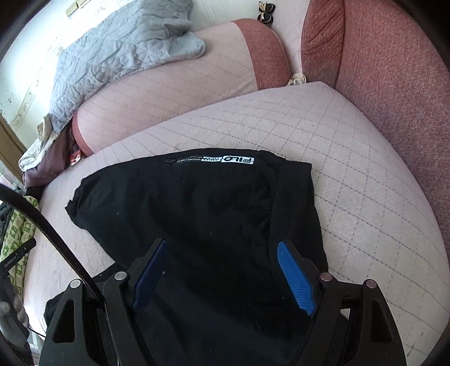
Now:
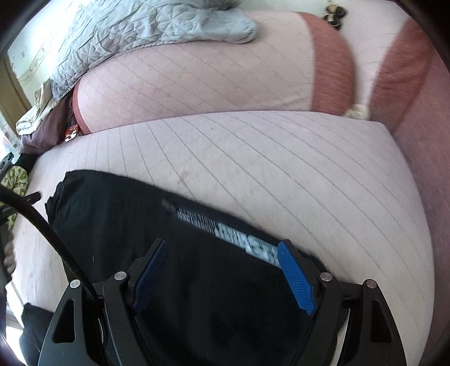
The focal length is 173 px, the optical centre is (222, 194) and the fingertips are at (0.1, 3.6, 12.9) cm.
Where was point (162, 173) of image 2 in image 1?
[162, 149]
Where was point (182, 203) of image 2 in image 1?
[179, 157]
